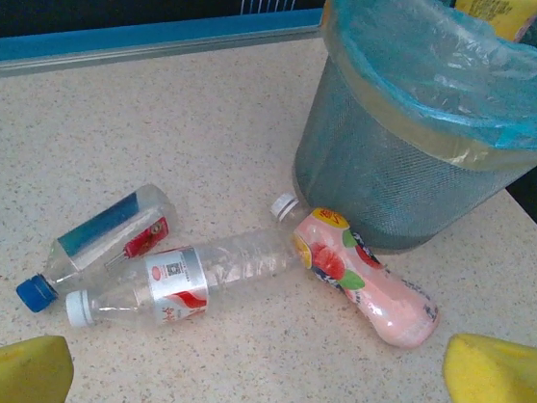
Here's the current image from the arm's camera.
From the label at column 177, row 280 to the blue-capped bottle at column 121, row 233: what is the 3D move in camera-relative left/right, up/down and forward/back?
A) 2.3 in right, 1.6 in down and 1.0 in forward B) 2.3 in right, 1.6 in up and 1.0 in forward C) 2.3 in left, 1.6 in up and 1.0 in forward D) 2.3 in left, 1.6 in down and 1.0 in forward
C
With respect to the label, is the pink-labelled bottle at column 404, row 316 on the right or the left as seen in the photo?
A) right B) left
A
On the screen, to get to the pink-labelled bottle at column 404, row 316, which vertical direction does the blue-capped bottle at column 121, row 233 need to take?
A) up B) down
B
